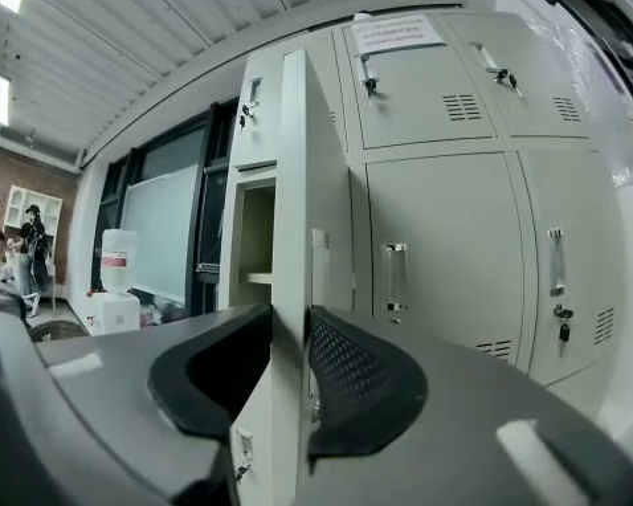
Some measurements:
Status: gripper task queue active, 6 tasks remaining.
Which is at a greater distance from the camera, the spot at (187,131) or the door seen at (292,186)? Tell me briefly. Farther: the spot at (187,131)
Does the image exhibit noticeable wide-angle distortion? Yes, straight lines appear visibly curved, particularly toward the edges of the image.
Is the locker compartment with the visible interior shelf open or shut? The compartment is open.
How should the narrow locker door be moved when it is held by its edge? Swing it gently about its hinges.
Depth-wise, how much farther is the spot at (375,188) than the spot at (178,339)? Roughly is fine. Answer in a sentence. My estimate is 0.27 metres.
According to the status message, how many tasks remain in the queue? The status message reports that 6 tasks remain.
